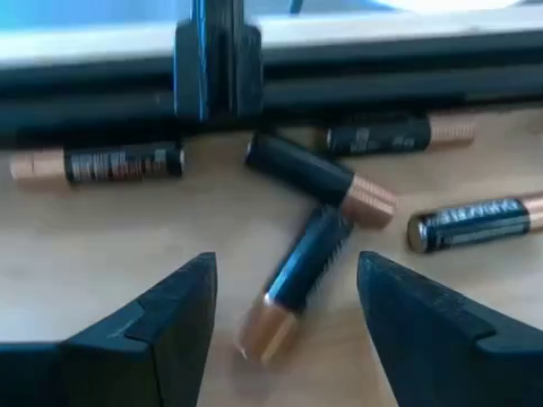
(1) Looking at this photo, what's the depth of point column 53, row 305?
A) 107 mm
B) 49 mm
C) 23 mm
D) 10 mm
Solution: A
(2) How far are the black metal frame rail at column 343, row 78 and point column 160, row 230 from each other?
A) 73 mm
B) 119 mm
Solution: A
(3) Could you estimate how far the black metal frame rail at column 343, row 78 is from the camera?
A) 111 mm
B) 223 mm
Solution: A
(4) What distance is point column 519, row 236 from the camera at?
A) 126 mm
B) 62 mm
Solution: A
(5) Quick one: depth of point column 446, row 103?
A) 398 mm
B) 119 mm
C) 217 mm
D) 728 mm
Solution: B
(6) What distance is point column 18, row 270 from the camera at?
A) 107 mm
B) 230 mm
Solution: A
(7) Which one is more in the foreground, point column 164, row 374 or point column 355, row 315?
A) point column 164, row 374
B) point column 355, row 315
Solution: A
